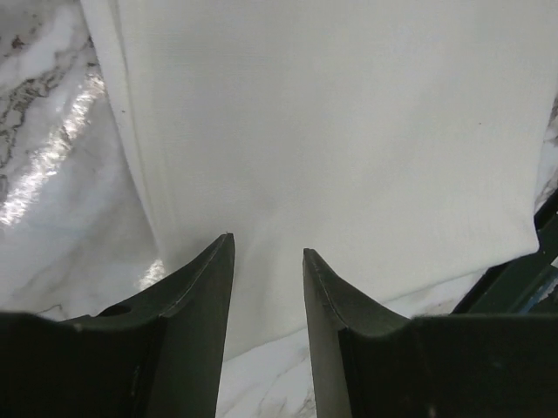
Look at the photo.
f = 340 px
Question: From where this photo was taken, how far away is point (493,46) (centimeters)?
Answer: 19.7cm

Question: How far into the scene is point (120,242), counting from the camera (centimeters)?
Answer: 16.6cm

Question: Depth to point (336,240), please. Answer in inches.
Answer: 8.1in

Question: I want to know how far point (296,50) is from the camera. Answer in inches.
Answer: 6.3in

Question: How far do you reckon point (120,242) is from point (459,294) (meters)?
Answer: 0.252m

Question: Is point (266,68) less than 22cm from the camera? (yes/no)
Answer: yes

